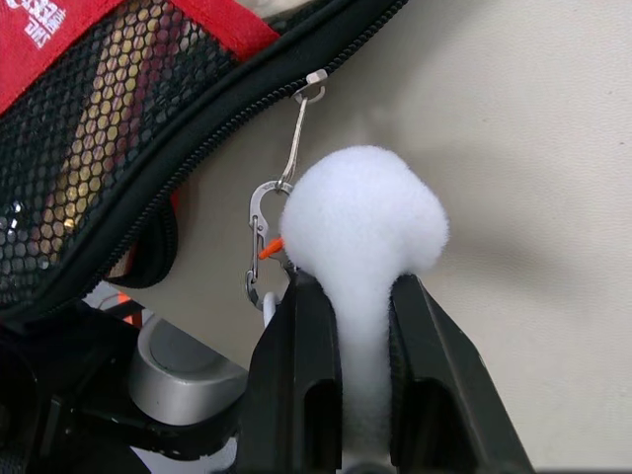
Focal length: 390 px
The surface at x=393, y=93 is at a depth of 134 mm.
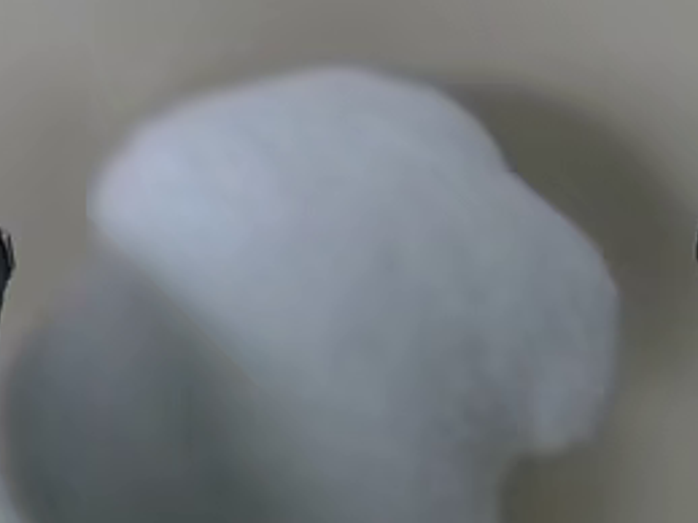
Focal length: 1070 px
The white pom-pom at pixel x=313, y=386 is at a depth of 101 mm.
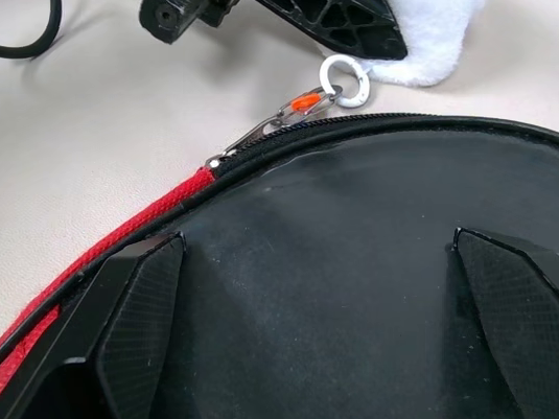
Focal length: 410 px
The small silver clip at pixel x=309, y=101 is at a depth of 140 mm.
